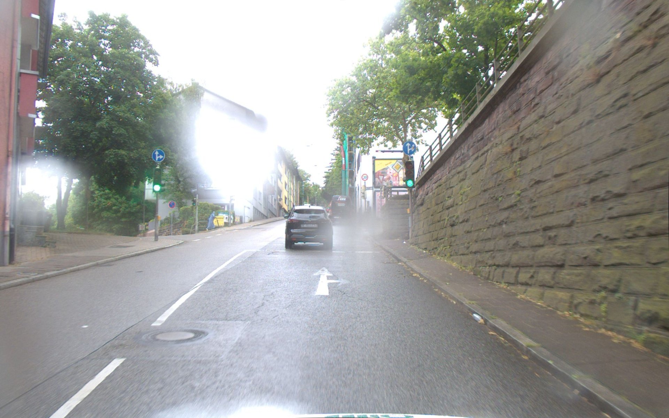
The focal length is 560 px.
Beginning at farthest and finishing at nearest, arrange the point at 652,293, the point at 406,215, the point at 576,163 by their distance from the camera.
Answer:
the point at 406,215
the point at 576,163
the point at 652,293

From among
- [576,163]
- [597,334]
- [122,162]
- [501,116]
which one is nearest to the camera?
[597,334]

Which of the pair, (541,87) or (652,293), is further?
(541,87)

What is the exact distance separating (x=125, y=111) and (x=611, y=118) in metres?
27.5

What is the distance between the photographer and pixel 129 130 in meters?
30.4

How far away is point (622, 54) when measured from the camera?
746 centimetres

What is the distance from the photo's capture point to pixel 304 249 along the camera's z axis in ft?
67.9

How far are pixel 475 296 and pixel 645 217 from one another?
3.67 meters

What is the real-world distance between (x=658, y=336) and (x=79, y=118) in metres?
31.5

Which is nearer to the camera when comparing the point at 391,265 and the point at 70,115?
the point at 391,265

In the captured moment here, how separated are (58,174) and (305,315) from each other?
102 ft

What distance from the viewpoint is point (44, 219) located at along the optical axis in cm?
2831

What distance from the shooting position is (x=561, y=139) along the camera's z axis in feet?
30.4

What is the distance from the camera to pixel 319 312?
8.36 metres

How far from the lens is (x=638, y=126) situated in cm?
692

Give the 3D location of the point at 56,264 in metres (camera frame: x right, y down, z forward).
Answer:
(-7.73, 1.53, 15.37)

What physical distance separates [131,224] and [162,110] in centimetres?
4743

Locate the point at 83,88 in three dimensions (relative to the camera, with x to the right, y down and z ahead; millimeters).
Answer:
(-13404, -5817, 29392)

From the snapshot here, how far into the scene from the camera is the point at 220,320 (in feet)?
25.5

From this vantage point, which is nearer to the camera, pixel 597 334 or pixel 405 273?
pixel 597 334

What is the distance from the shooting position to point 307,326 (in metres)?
7.34

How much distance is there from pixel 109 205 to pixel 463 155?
220 feet

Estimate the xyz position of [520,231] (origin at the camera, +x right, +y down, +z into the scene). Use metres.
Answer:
(3.31, 0.45, 10.30)
